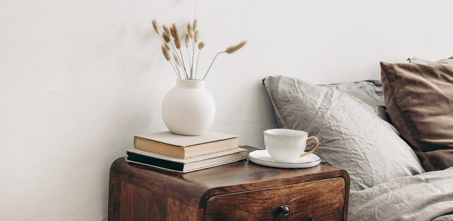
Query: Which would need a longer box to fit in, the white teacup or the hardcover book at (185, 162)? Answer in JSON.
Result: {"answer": "hardcover book"}
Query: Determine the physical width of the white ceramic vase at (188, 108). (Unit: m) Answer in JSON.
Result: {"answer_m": 0.11}
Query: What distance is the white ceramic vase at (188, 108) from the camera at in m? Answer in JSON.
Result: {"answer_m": 1.36}
